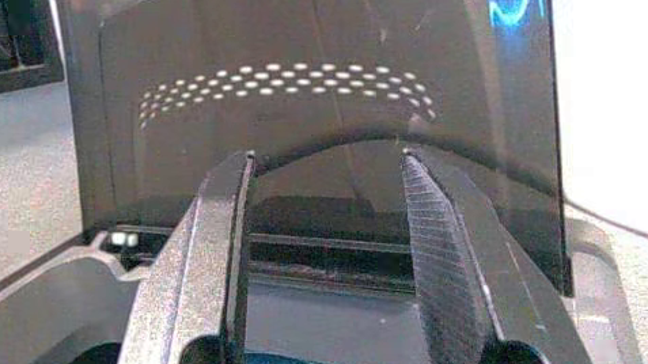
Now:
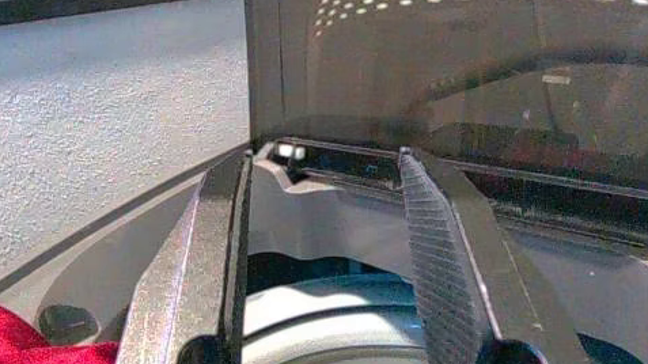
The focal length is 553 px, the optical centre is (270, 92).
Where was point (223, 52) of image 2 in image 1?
[52, 139]
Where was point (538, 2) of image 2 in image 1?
[322, 96]
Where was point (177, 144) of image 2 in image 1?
[4, 240]
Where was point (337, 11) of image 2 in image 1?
[159, 104]
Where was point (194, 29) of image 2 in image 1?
[20, 119]
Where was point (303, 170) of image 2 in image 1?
[137, 256]
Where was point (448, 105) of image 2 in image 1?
[261, 184]
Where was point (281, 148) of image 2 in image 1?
[114, 237]
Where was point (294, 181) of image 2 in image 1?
[128, 268]
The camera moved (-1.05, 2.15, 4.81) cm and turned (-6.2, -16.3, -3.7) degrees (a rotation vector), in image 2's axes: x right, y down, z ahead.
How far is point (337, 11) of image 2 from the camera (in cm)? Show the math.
Same point in image 1: (159, 104)
Lens distortion: small
With the camera's turn undone = (159, 104) rotated by (6.2, 16.3, 3.7) degrees = (319, 42)
Disparity in y = 42 - 11 = 31 px
Pixels from centre = 42 - 92 = -50 px
Depth = (focal length × move down - pixels from centre × move ahead) / disparity = (553 × 2.15 - (-50) × 4.81) / 31 = (1188.95 - (-240.5)) / 31 = 1429.45 / 31 = 46.1 cm
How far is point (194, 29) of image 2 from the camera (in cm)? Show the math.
Same point in image 1: (20, 119)
Lens distortion: small
With the camera's turn undone = (20, 119) rotated by (6.2, 16.3, 3.7) degrees = (193, 49)
Disparity in y = 49 - 29 = 20 px
Pixels from centre = 49 - 92 = -43 px
Depth = (focal length × move down - pixels from centre × move ahead) / disparity = (553 × 2.15 - (-43) × 4.81) / 20 = (1188.95 - (-206.83)) / 20 = 1395.78 / 20 = 69.8 cm
